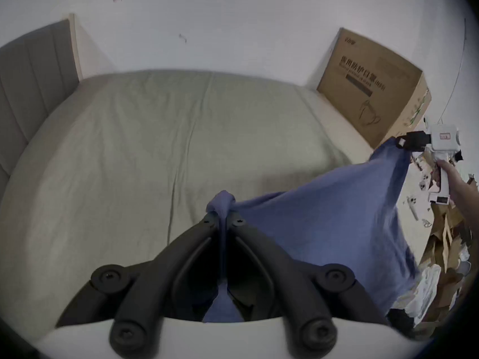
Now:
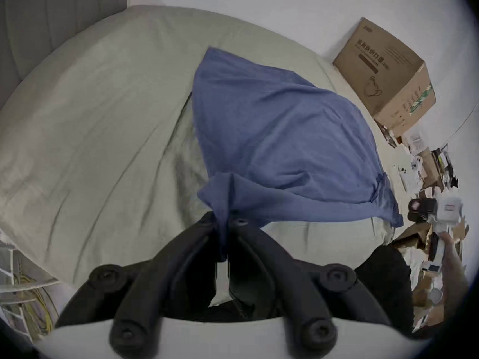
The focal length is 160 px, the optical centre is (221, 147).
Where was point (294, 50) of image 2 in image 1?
[276, 100]
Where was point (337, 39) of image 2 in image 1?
[316, 62]
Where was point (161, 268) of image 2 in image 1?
on the gripper
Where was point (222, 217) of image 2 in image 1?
on the gripper
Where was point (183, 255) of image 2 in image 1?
on the gripper
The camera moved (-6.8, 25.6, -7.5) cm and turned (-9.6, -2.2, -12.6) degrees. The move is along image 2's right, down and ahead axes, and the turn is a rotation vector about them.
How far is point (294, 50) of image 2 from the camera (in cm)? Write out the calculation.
Match in image 1: (276, 100)
Lens distortion: too large to triangulate
Depth by eye ≈ 68.1 cm
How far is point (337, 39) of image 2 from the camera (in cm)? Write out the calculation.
Match in image 1: (316, 62)
Lens distortion: too large to triangulate
Depth by eye ≈ 79.7 cm
